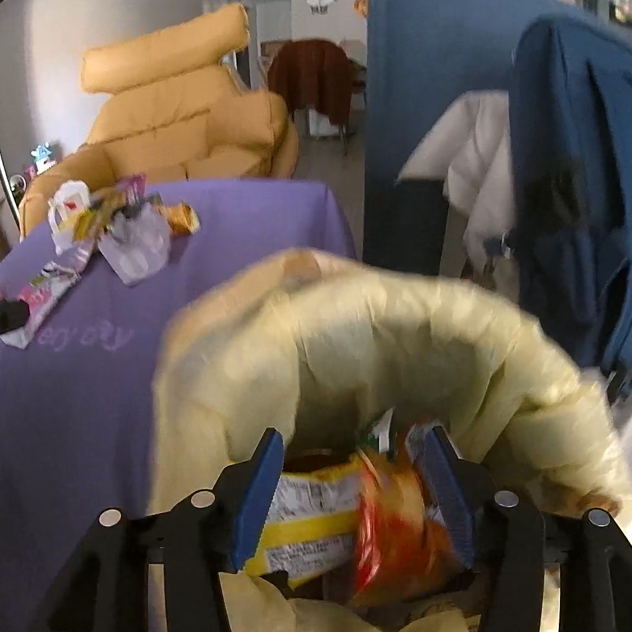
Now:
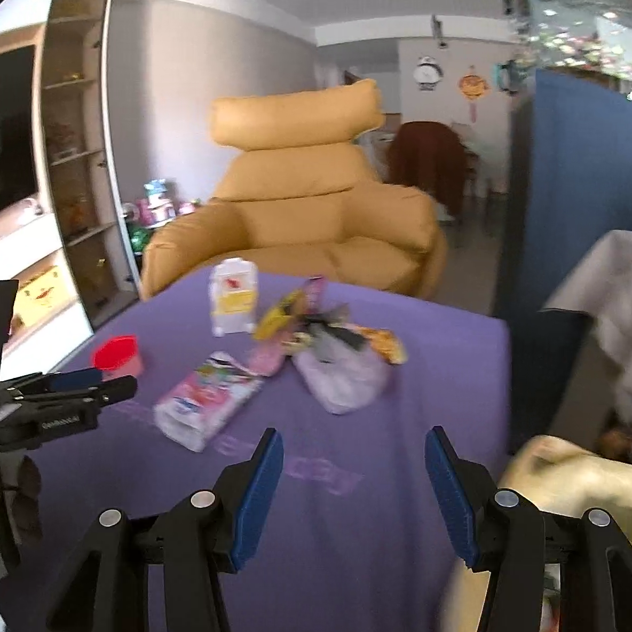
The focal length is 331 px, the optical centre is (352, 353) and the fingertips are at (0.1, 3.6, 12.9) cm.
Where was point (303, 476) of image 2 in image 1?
[89, 342]
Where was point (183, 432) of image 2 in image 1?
[15, 335]
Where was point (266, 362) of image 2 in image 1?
[82, 258]
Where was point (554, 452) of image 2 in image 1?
[318, 267]
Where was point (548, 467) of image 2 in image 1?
[312, 285]
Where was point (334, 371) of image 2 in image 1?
[131, 249]
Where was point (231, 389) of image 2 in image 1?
[52, 288]
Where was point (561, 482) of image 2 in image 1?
[330, 301]
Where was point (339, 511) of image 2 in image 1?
[110, 363]
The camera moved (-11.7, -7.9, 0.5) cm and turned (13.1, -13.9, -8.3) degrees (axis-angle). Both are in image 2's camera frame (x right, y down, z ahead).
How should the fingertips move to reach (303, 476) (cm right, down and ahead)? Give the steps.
Match in image 1: (89, 342)
Lens distortion: too large to triangulate
Depth by eye ≈ 24.2 cm
Right of the camera ≈ -3.8 cm
Down from the camera ≈ 9.5 cm
Offset = (right, down, depth) - fingertips = (-3.8, 9.5, 24.2) - (0.1, 3.6, 12.9) = (-3.9, 5.9, 11.3) cm
If I closed now, would that point be between the fingertips? no
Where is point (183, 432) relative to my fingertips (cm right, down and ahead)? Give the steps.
Match in image 1: (15, 335)
Lens distortion: too large to triangulate
Depth by eye ≈ 25.8 cm
Right of the camera ≈ -14.9 cm
Down from the camera ≈ 7.0 cm
Offset = (right, down, depth) - fingertips = (-14.9, 7.0, 25.8) - (0.1, 3.6, 12.9) = (-15.0, 3.4, 12.9) cm
If I closed now, would that point be between the fingertips? no
